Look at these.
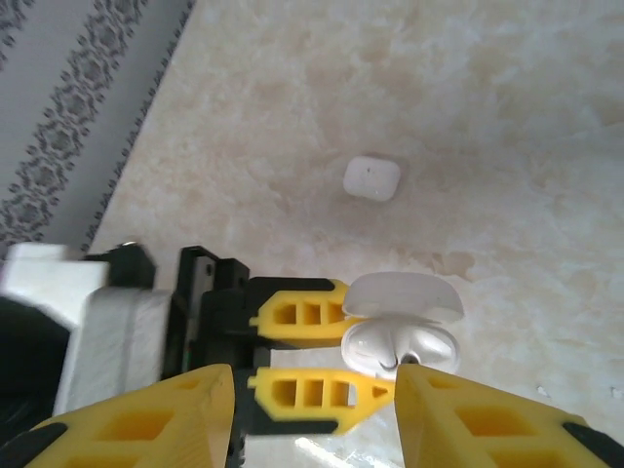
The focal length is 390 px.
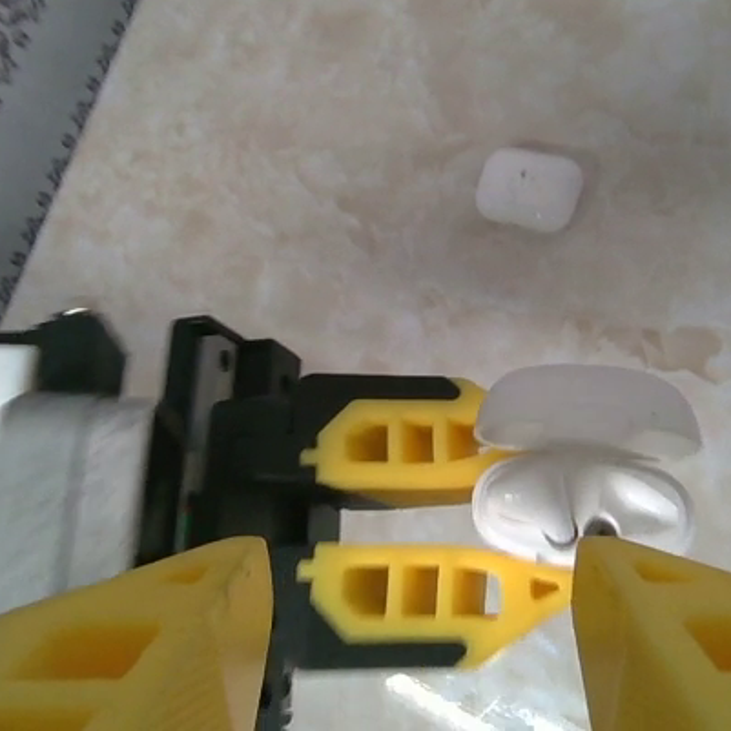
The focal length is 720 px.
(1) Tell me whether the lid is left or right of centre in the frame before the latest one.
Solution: right
